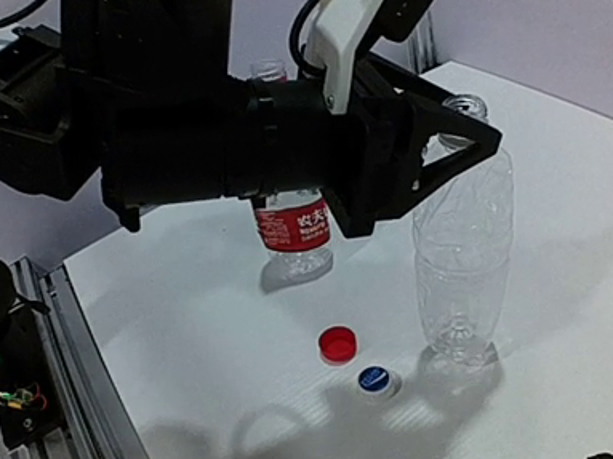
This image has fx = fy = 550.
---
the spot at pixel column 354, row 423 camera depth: 16.5 inches
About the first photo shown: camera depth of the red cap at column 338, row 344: 18.7 inches
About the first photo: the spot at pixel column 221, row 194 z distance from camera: 10.6 inches
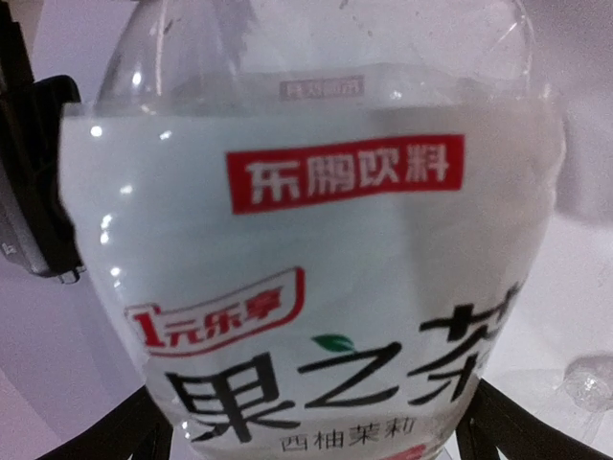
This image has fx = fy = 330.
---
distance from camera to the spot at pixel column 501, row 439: 2.4 inches
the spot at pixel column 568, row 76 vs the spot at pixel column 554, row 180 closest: the spot at pixel column 568, row 76
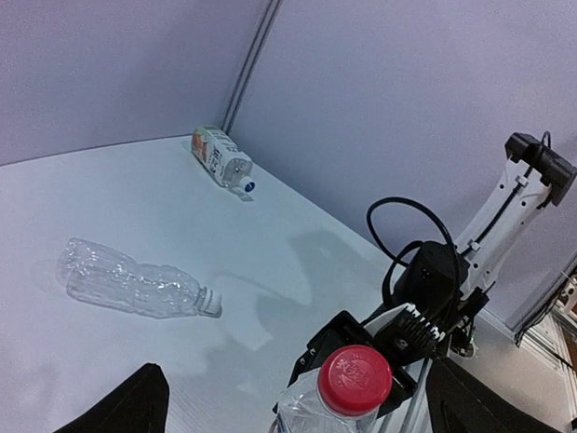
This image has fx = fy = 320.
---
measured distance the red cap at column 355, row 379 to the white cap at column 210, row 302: 12.2 inches
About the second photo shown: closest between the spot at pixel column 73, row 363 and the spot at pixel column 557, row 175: the spot at pixel column 557, row 175
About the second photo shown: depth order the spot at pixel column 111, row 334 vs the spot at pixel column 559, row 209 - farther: the spot at pixel column 111, row 334
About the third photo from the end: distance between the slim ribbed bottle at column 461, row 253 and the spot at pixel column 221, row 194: 7.0 inches
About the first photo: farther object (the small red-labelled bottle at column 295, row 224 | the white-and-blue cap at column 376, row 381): the small red-labelled bottle
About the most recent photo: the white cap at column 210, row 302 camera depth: 15.7 inches
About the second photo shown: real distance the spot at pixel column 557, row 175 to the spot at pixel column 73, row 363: 29.7 inches
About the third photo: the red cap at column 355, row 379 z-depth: 4.7 inches
